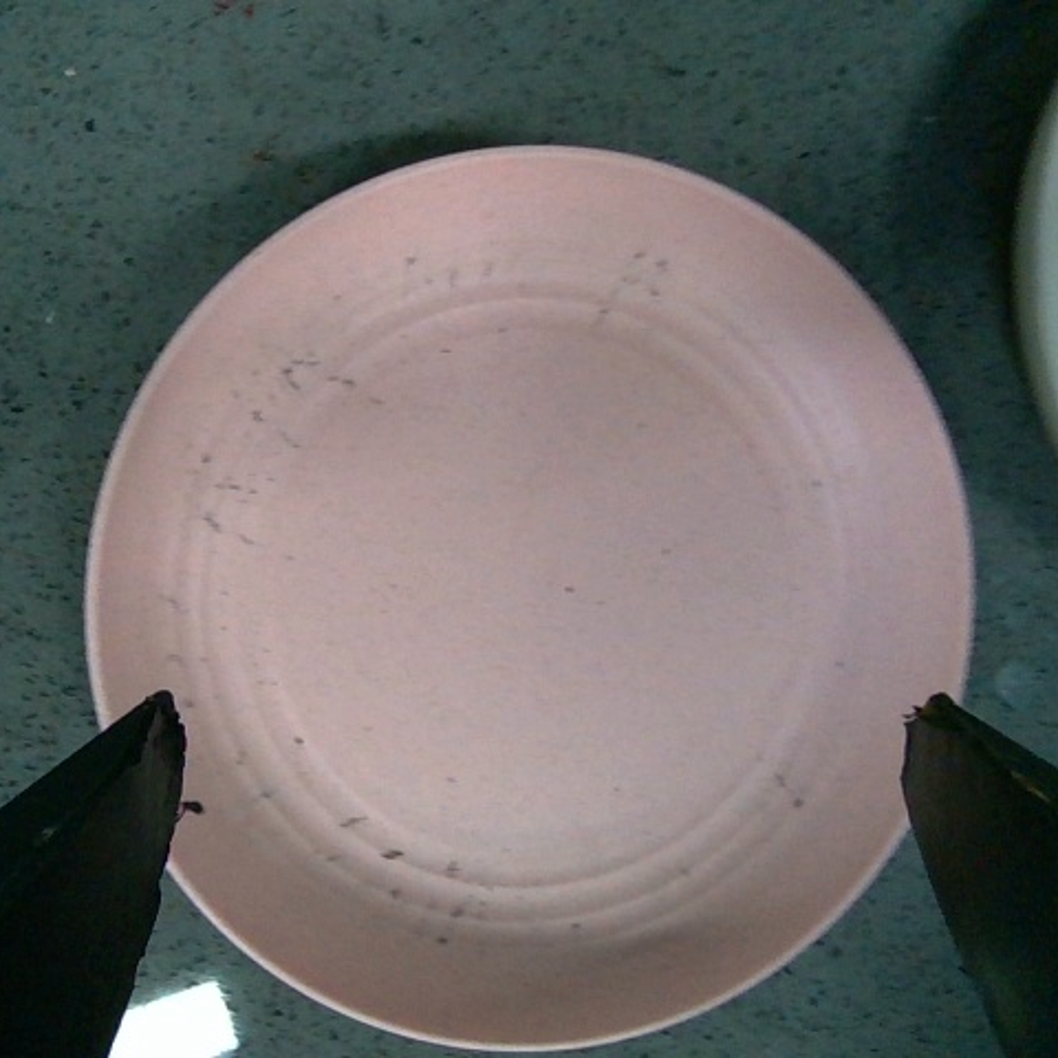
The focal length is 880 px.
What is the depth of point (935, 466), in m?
0.23
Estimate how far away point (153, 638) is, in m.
0.22
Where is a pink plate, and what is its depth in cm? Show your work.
Location: (532, 534)
Edges: (343, 194), (724, 999)
Apparent size = sqrt((724 - 343)^2 + (999 - 194)^2) = 891 px
Real size: about 21.9 cm
Distance = focal length * real size / apparent size = 880 * 21.9 / 891 = 21.6 cm
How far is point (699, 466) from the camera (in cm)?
24.4
